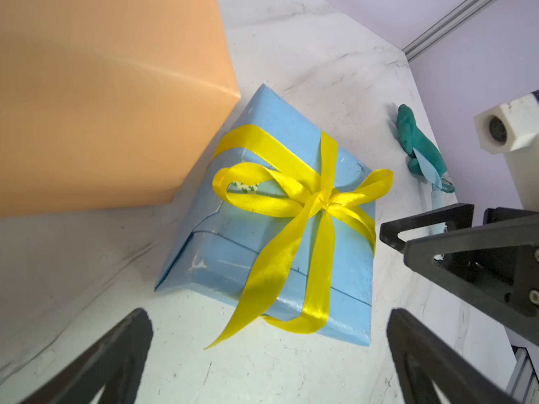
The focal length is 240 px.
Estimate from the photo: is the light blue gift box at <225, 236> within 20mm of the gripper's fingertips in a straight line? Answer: No.
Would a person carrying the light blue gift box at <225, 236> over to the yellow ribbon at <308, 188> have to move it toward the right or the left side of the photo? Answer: Right.
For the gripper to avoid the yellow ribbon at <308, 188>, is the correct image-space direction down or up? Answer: Down.
